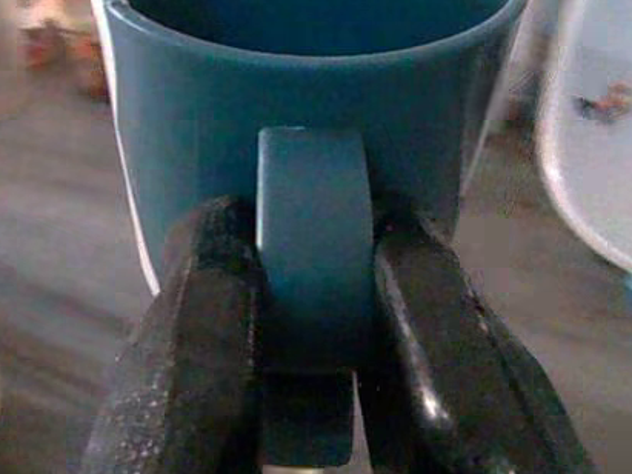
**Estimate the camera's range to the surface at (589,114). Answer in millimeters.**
322 millimeters

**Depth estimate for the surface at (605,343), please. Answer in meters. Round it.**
0.29 meters

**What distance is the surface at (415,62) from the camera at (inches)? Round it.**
3 inches

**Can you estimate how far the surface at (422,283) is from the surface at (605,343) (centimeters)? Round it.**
25 centimeters

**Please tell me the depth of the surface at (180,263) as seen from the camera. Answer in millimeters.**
74 millimeters

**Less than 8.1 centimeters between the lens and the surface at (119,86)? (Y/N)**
N

